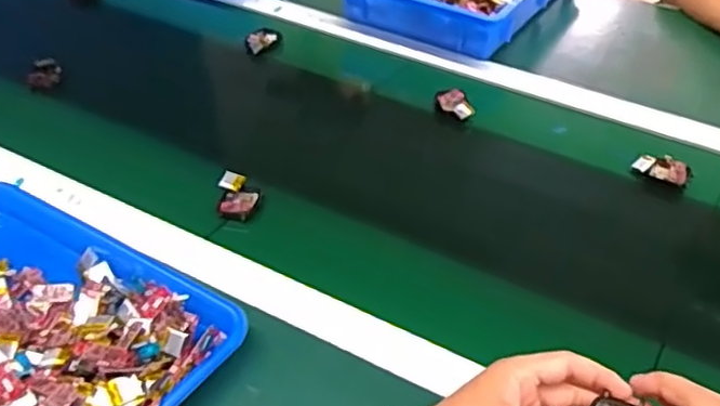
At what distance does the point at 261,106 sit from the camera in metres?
1.239

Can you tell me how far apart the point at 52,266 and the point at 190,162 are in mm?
492

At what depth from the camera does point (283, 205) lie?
0.706 m

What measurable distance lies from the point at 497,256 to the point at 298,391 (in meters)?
0.413

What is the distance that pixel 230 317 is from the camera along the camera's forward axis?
0.541m

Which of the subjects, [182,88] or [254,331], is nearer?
[254,331]

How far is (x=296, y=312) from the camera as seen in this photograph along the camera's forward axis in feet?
2.679

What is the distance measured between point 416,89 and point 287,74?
1.308 ft

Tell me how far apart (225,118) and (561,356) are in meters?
0.890

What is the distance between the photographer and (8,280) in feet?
1.996

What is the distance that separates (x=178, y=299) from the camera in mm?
554

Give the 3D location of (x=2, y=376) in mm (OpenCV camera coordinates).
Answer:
(-257, 127, 513)

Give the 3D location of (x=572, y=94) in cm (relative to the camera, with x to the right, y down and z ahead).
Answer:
(26.0, -13.0, 84.4)

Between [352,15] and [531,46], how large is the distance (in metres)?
0.245

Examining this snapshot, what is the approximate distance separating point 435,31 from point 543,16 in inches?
7.93

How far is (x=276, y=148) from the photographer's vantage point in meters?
1.280

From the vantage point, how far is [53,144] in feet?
3.023

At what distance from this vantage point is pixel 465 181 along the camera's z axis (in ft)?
2.789

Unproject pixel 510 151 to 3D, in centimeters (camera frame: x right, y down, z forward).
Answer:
(18.5, -6.1, 84.1)
